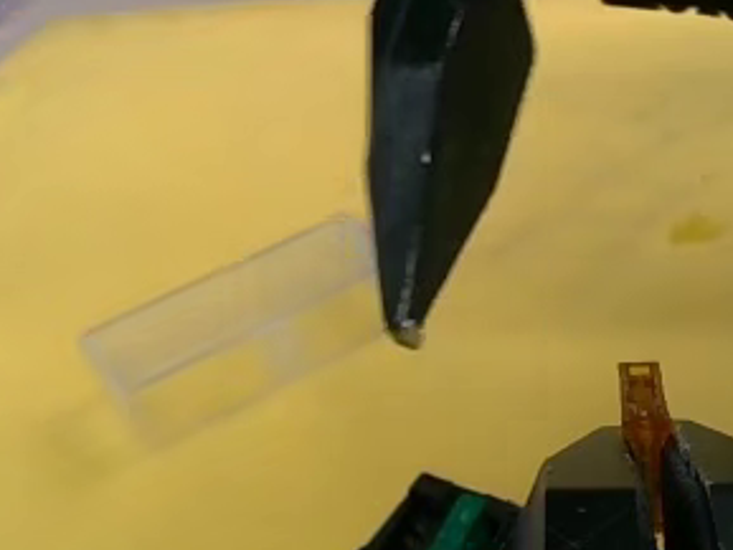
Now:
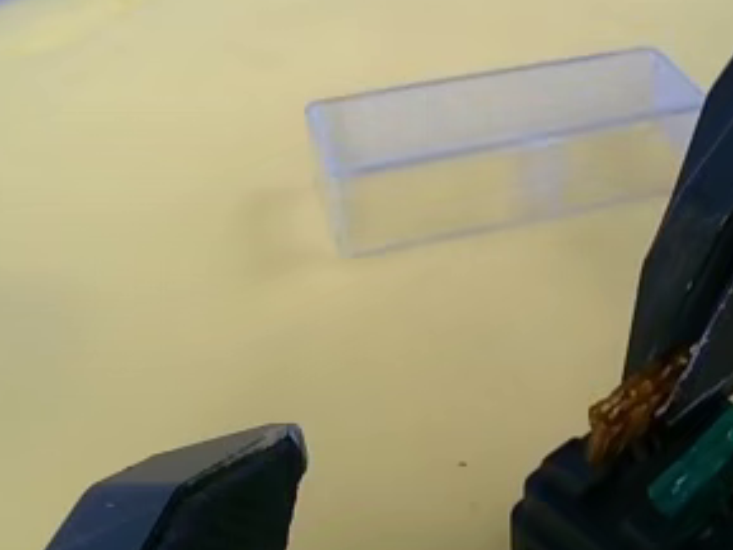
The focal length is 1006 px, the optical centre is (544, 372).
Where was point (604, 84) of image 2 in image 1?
[315, 253]
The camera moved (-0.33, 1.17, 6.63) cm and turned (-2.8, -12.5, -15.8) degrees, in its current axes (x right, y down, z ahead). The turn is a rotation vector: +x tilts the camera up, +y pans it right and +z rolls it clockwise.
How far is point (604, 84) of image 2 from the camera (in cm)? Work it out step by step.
Same point in image 1: (315, 253)
Lens distortion: small
Without the rotation = (315, 253) rotated by (2.8, 12.5, 15.8) degrees = (582, 179)
Disparity in y = 179 - 84 = 95 px
Pixels from centre = 179 - 372 = -193 px
Depth = (focal length * move down - pixels from centre * move ahead) / disparity = (1006 * 1.17 - (-193) * 6.63) / 95 = (1177.02 - (-1279.59)) / 95 = 2456.61 / 95 = 25.9 cm
